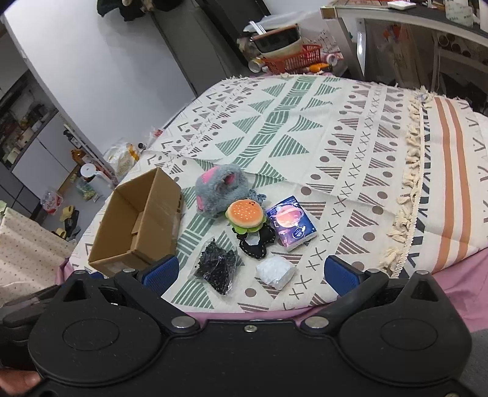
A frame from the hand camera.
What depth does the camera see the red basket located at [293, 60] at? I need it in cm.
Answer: roughly 64.0 centimetres
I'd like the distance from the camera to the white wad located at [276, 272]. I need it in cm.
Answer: roughly 29.3 centimetres
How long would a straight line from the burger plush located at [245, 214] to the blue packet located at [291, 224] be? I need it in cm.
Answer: roughly 7.1 centimetres
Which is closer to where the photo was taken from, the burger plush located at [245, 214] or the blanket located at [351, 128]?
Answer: the burger plush
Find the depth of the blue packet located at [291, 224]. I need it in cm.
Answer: roughly 33.2 centimetres
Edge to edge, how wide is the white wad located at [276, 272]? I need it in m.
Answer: roughly 0.047 metres
